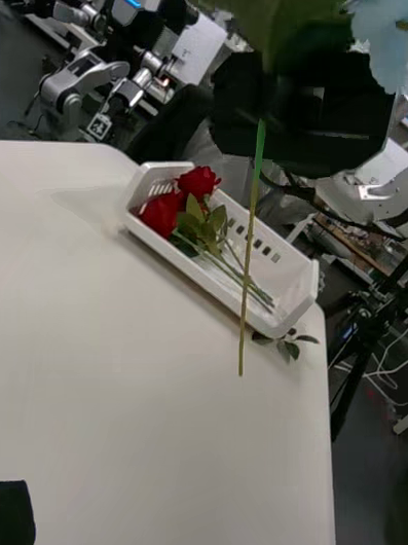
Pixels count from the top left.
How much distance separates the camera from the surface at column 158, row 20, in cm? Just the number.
198.6
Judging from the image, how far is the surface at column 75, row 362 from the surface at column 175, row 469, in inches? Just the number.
5.8
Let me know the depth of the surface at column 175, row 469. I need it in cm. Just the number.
37.7
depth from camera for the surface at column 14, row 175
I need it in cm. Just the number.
65.6
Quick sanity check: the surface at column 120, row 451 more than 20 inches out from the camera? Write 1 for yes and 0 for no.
0
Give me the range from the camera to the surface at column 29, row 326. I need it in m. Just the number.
0.417
